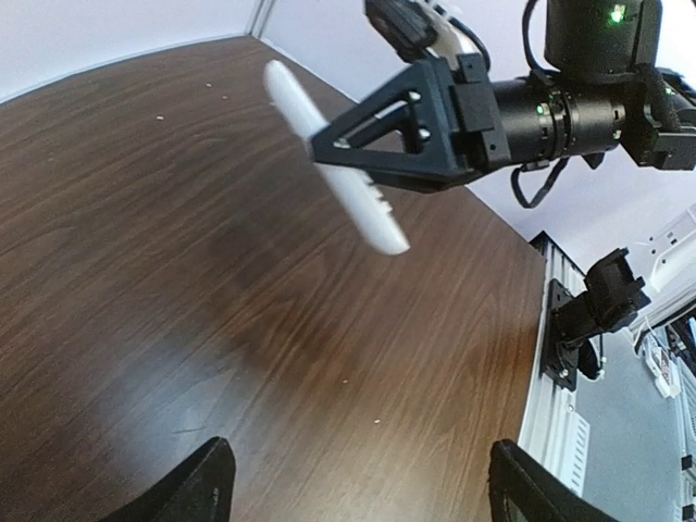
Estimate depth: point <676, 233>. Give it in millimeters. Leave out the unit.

331

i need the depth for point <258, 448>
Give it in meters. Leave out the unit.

0.229

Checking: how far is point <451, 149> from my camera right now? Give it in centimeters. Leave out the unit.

16.4

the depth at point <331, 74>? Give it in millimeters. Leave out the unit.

619

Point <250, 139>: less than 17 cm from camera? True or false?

False.

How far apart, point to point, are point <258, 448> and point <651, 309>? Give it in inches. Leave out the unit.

29.9

